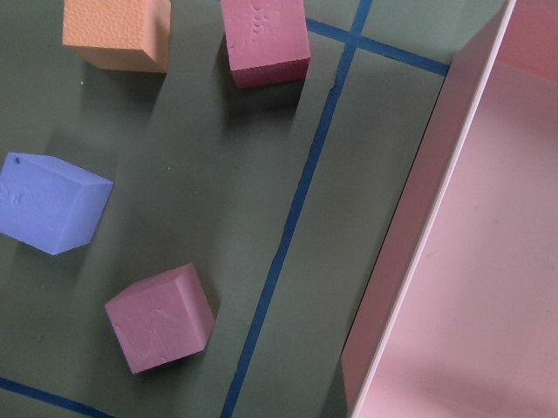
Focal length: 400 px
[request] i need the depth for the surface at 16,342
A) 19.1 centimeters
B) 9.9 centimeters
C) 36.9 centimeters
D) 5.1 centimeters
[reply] C) 36.9 centimeters
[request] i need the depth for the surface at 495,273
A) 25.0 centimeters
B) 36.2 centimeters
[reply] B) 36.2 centimeters
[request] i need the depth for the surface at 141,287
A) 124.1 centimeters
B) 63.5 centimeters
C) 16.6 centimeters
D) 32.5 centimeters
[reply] D) 32.5 centimeters
